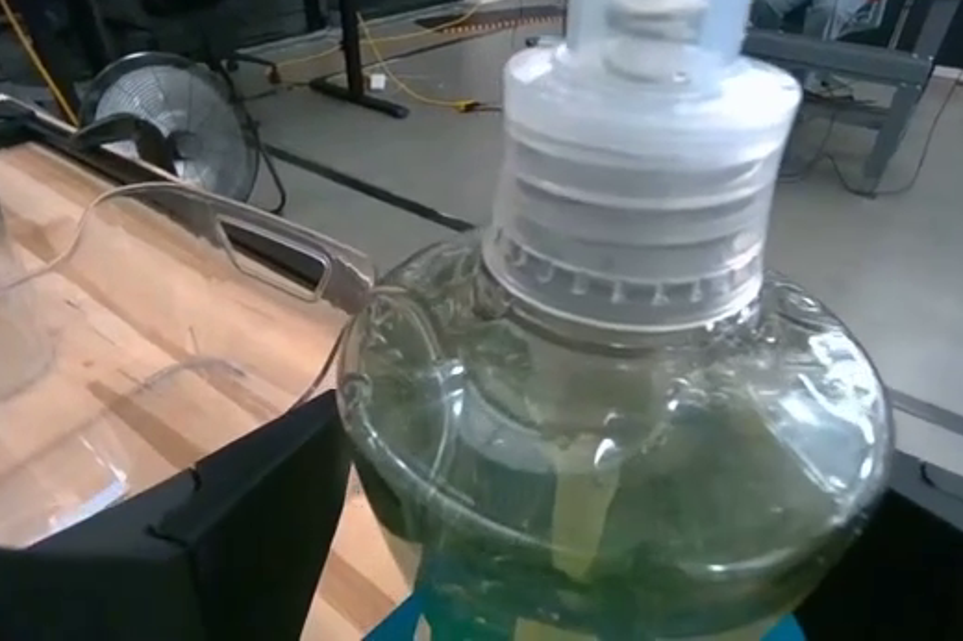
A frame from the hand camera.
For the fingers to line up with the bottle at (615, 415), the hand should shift 5 mm right.
